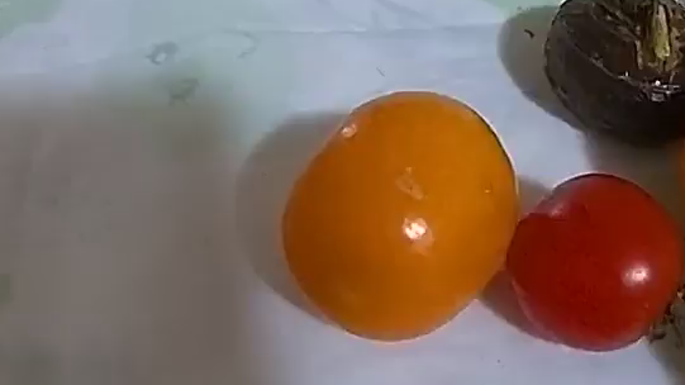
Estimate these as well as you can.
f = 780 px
Q: To move the view from the small orange at (400, 219) over to the small red tomato at (597, 265), should the camera pan right or left?
(A) left
(B) right
A: B
Q: Would you be wrong to say the small red tomato at (597, 265) is in neither the centre nor the left of the picture?
(A) no
(B) yes
A: A
